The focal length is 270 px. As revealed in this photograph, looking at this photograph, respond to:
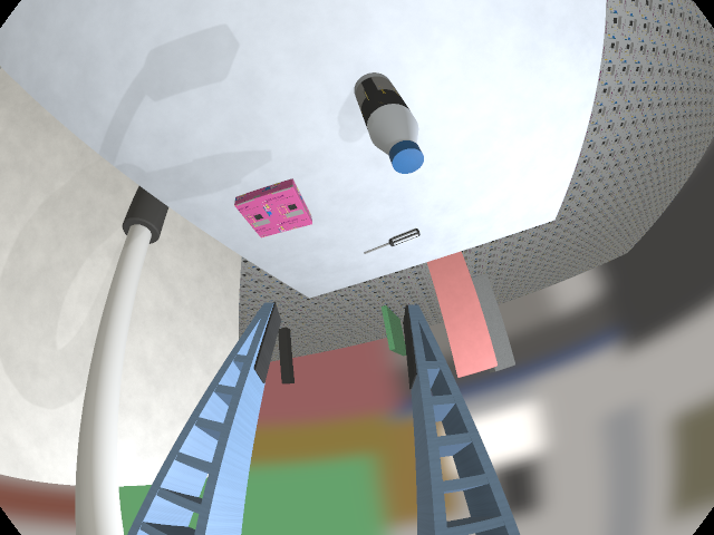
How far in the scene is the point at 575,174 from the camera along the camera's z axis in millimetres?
1471

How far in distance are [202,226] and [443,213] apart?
0.518m

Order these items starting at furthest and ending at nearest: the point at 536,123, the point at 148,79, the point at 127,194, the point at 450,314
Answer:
1. the point at 450,314
2. the point at 127,194
3. the point at 536,123
4. the point at 148,79

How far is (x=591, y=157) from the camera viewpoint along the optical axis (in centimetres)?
130.8

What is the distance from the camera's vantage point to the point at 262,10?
0.182 meters

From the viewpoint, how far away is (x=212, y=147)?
332 millimetres

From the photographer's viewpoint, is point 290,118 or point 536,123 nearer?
point 290,118

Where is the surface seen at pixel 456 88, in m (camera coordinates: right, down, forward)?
(0.143, -0.256, 0.304)

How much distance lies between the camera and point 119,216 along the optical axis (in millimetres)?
556

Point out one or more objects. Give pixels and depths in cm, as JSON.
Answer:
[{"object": "bottle", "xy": [389, 122], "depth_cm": 22.4}, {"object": "box", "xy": [275, 208], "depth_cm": 44.8}, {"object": "screwdriver", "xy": [399, 239], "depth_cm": 60.8}]

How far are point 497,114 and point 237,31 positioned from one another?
392mm

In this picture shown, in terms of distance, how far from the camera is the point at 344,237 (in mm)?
599

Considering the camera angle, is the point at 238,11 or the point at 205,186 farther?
the point at 205,186

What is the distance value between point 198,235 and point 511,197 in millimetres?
1017

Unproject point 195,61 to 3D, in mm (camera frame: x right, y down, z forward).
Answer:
(-194, -248, 212)

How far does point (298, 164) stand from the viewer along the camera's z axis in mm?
398

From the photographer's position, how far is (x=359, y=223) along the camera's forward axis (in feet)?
1.840

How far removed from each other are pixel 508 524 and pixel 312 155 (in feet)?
1.433
